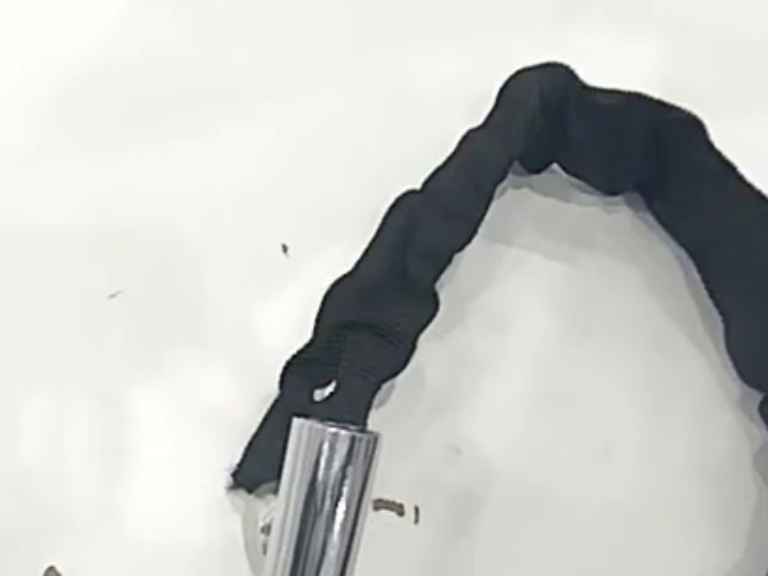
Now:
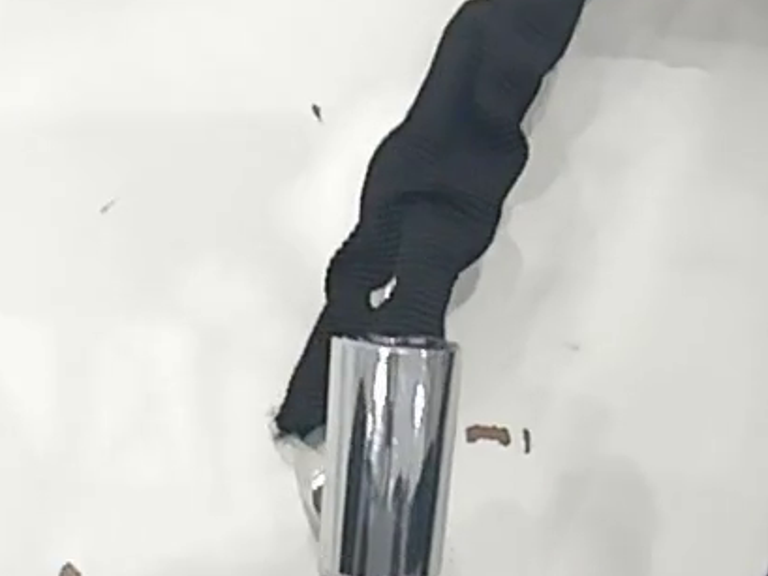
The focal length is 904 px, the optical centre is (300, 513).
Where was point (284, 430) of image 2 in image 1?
[236, 484]
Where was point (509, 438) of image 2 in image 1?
[404, 511]
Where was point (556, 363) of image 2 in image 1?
[443, 460]
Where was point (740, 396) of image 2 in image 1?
[572, 502]
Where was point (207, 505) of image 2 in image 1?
[169, 534]
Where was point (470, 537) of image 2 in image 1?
out of view
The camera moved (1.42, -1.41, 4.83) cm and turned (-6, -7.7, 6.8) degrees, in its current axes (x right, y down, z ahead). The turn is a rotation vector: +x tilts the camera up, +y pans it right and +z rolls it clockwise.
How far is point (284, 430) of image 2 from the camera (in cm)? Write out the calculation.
Match in image 1: (236, 484)
Lens distortion: small
With the camera's turn undone = (236, 484) rotated by (6, 7.7, -6.8) degrees = (349, 389)
Shift in x = 349 − 284 = 65 px
Pixels from centre = 349 − 300 = 49 px
Depth = (focal length × move right − pixels from centre × move ahead) ÷ shift = (904 × 1.42 − 49 × 4.83) ÷ 65 = (1283.68 − 236.67) ÷ 65 = 1047.01 ÷ 65 = 16.1 cm
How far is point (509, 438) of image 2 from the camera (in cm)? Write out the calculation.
Match in image 1: (404, 511)
Lens distortion: small
With the camera's turn undone = (404, 511) rotated by (6, 7.7, -6.8) degrees = (524, 395)
Shift in y = 395 − 438 = -43 px
Pixels from centre = 395 − 513 = -118 px
Depth = (focal length × move down − pixels from centre × move ahead) ÷ shift = (904 × (-1.41) − (-118) × 4.83) ÷ (-43) = (-1274.64 − (-569.94)) ÷ (-43) = -704.7 ÷ (-43) = 16.4 cm
